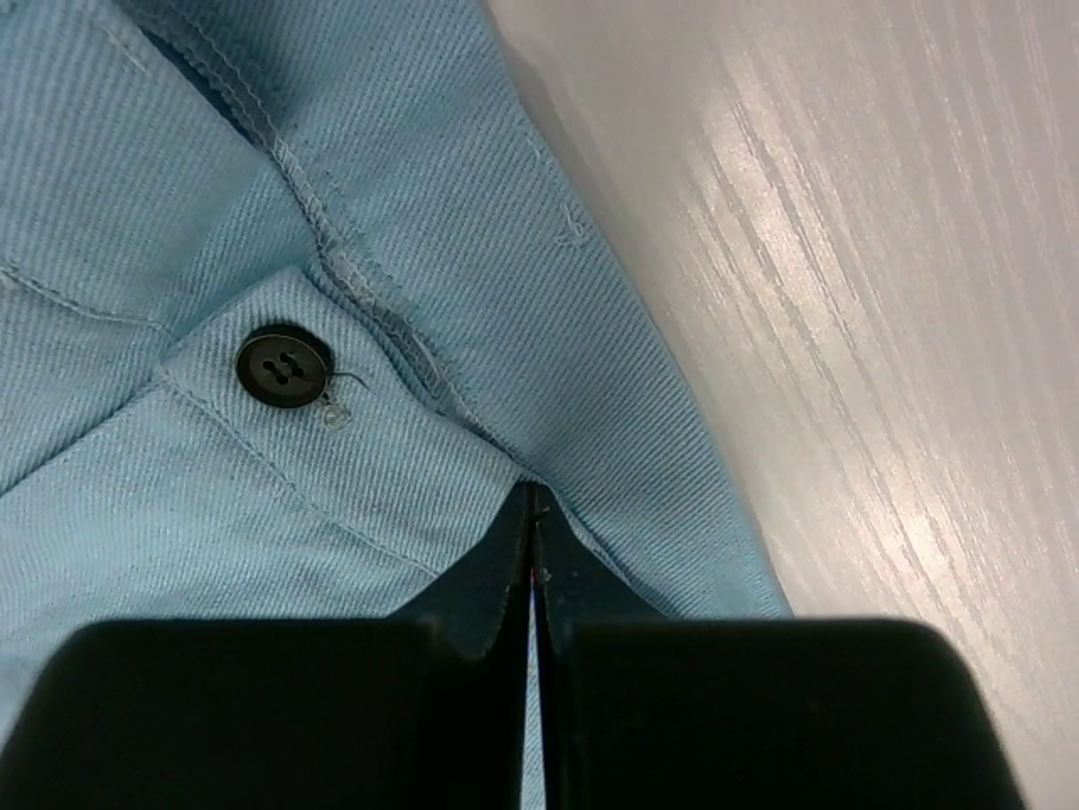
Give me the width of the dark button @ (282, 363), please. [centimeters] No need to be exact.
Something like 2 cm.
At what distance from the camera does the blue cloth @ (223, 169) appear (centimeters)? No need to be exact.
Roughly 11 cm from the viewpoint.
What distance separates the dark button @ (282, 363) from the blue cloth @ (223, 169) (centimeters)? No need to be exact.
My estimate is 4 cm.
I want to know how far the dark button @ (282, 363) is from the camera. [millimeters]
I'd say 131 mm.
